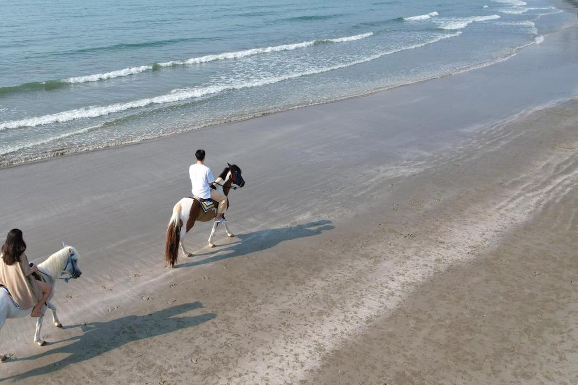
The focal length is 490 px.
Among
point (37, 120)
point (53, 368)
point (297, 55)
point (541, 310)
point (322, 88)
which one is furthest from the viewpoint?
point (297, 55)

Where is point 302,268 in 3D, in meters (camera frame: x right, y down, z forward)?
(0.22, 1.29, 8.48)

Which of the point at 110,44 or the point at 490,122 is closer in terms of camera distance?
the point at 490,122

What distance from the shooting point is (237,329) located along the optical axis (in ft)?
22.7

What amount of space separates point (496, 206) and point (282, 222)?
4.60 metres

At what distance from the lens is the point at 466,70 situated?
2626 centimetres

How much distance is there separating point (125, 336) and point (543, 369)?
536cm

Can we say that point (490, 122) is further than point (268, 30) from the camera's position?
No

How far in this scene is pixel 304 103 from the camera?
19890mm

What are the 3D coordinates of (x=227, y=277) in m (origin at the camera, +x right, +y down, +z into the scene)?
(-1.04, 1.41, 8.19)

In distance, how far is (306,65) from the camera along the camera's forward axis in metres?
28.4

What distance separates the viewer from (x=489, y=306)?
25.0 feet

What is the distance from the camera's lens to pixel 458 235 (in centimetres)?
973

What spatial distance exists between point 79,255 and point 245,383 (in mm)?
4454

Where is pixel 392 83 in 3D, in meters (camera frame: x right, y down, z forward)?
(4.96, -5.30, 24.07)

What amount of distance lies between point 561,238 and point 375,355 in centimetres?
511

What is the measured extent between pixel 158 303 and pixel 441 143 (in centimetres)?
1052

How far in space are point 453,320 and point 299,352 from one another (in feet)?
7.61

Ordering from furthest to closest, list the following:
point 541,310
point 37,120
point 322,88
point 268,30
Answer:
1. point 268,30
2. point 322,88
3. point 37,120
4. point 541,310

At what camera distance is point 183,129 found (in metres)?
16.2

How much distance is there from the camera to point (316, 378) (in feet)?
20.1

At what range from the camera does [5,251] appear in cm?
574

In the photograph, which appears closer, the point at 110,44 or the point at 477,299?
the point at 477,299
